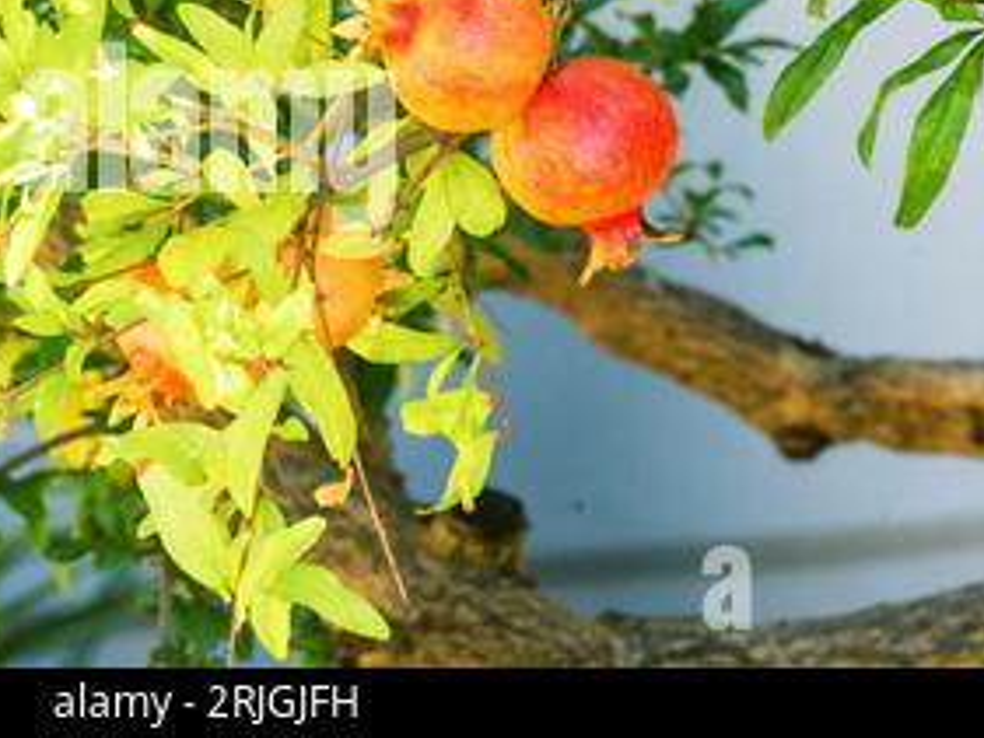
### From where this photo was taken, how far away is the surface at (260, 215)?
I'd say 58.0 inches.

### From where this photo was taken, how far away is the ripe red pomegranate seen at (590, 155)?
I'd say 58.7 inches.

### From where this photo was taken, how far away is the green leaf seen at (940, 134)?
I'd say 64.2 inches.

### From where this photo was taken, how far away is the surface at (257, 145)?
I'd say 58.2 inches.

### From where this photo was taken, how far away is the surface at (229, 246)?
I'd say 58.0 inches.

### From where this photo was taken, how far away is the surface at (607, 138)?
I'd say 58.8 inches.

